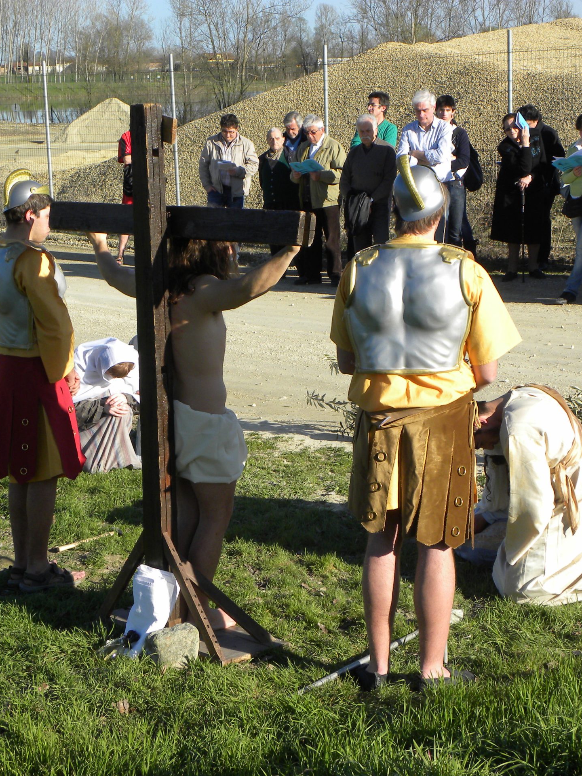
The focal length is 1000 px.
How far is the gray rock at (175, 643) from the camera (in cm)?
384.0
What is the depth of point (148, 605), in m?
3.898
